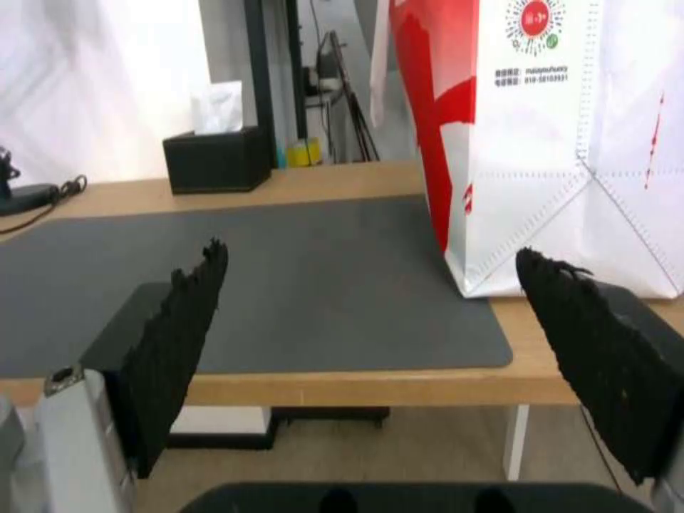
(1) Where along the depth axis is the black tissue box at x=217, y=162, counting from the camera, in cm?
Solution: Somewhere near 76.0 centimeters.
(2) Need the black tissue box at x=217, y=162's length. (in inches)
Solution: I make the black tissue box at x=217, y=162 about 8.9 inches.
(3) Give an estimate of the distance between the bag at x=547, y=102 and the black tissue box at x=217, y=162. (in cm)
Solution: Straight line: 64.4 centimeters.
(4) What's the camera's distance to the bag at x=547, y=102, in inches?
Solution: 11.9 inches from the camera.
